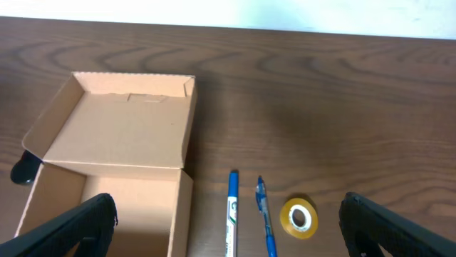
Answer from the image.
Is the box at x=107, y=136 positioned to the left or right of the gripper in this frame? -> Left.
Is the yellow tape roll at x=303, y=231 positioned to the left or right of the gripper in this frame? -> Right.
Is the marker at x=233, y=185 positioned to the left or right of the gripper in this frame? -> Right.
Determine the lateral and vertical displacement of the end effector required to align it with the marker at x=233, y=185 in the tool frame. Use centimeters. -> 1.0 centimeters right, 17.0 centimeters down.
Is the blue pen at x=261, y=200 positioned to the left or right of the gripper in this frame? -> Right.
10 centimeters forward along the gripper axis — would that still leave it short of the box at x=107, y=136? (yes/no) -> Yes.
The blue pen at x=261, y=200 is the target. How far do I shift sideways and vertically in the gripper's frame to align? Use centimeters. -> 5.6 centimeters right, 18.9 centimeters down.
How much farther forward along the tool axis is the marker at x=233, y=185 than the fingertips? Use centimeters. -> 23.1 centimeters.
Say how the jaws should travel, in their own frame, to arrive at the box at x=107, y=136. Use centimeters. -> 17.2 centimeters left, 7.8 centimeters down, 22.2 centimeters forward.
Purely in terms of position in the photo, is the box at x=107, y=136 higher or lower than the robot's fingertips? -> Higher.
